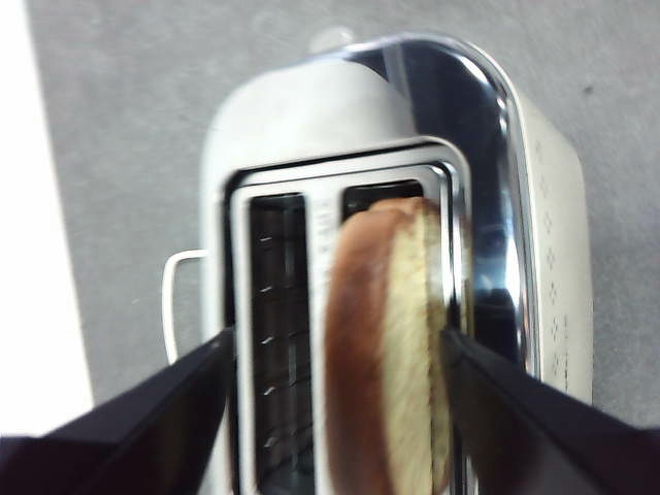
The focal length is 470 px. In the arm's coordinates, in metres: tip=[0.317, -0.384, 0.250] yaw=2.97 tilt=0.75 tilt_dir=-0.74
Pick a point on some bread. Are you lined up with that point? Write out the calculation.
Bread: pixel (387, 350)
Where the gripper would land if it went straight down: (381, 332)
Error right in the picture ≈ 0.001 m
Error up in the picture ≈ -0.006 m
Picture right, in the arm's axes = (cos(yaw), sin(yaw)) = (cos(2.97), sin(2.97)) = (-0.985, 0.171)
Picture up, in the arm's axes = (-sin(yaw), cos(yaw)) = (-0.171, -0.985)
Move = error right × picture right + error up × picture up = 0.001 × (-0.985, 0.171) + (-0.006) × (-0.171, -0.985) = (0.000, 0.006) m
New position = tip + move = (0.317, -0.384) + (0.000, 0.006) = (0.317, -0.378) m
Length of the move = √(0.000² + 0.006²) = 0.006 m
Lined up (within 0.02 m)? 0.006 < 0.02, so yes
